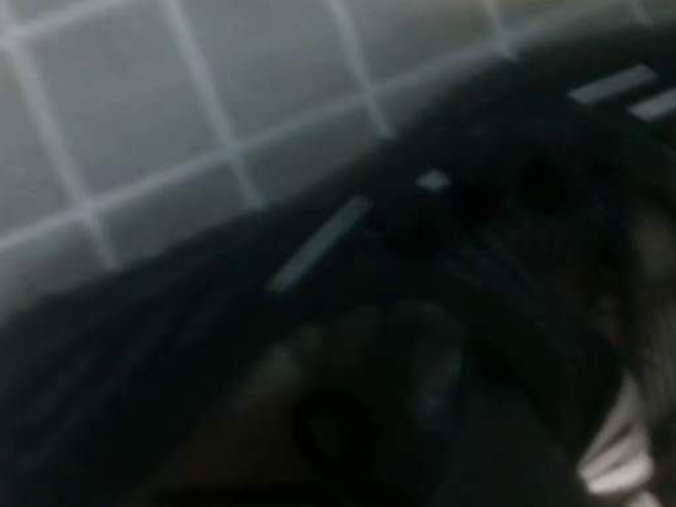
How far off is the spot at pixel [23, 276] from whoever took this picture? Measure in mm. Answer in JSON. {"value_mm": 199}
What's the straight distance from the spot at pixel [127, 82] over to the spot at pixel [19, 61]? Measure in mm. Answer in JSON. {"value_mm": 26}
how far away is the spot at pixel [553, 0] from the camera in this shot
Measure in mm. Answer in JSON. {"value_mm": 216}
